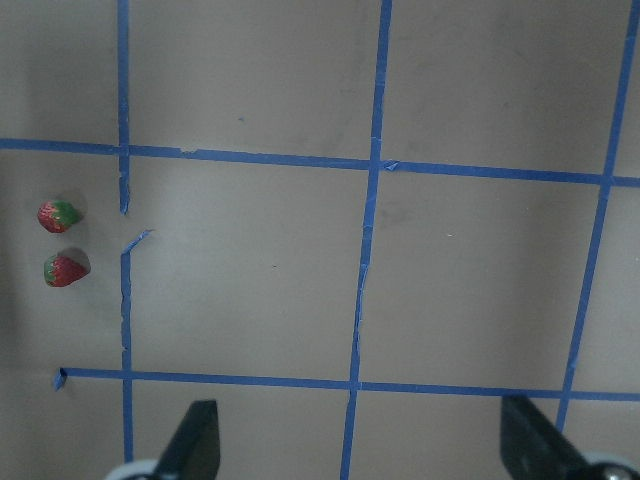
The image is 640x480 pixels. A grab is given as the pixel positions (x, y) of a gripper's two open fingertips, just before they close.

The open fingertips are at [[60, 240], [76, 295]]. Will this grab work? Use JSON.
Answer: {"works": true}

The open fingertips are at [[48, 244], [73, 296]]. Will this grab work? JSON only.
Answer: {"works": true}

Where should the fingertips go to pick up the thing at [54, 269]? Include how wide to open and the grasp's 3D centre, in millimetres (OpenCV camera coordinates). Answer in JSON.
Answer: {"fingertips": [[52, 245], [81, 289]], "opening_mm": 51, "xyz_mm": [-253, 26, 461]}

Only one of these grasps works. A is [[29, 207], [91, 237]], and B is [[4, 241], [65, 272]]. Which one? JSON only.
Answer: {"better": "A", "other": "misses"}

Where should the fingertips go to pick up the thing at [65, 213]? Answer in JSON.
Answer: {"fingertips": [[52, 189], [73, 239]]}

